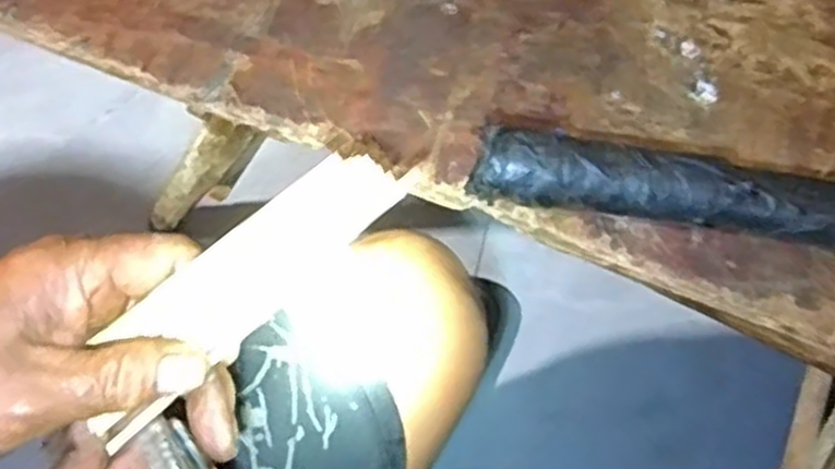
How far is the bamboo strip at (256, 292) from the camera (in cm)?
32.5
